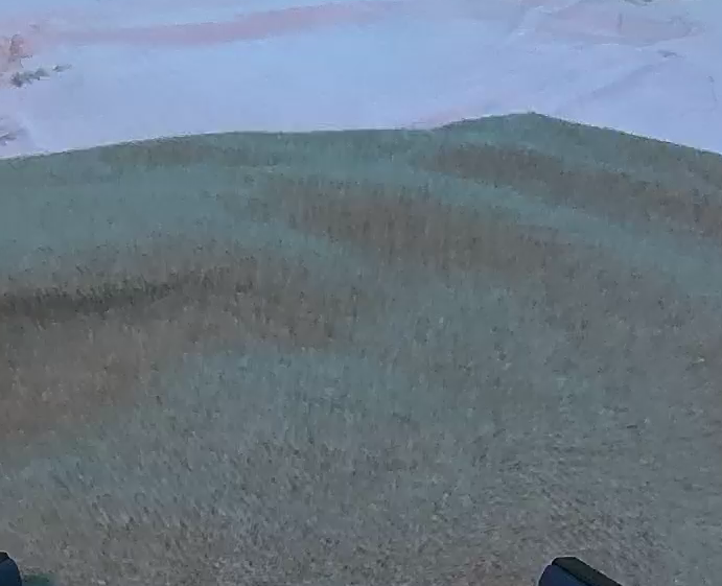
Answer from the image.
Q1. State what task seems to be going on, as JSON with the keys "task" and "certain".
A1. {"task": "possibly handling a soft, fuzzy piece of material", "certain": false}

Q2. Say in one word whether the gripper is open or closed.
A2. Open

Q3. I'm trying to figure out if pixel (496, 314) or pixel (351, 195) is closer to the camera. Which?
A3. pixel (496, 314)

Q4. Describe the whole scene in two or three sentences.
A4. A fuzzy grey-green piece of material with brownish shaded patches fills most of the view. Behind it is a pale, bluish-white surface with faint pinkish markings. Two dark tips, likely the gripper's, show at the bottom edge.

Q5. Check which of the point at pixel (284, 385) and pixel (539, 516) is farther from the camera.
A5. point at pixel (284, 385)

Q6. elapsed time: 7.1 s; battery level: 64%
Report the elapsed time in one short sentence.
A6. The elapsed time is 7.1 s.

